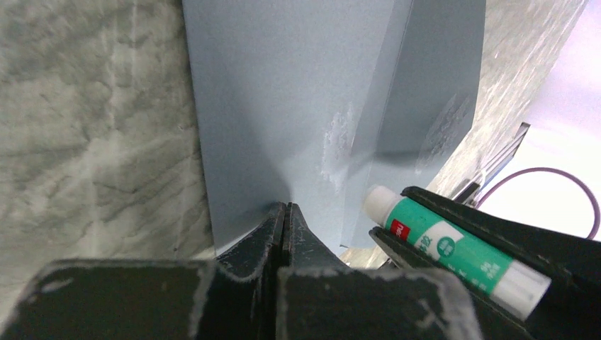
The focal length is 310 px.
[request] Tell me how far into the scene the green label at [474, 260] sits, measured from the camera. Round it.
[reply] The depth is 11 centimeters.
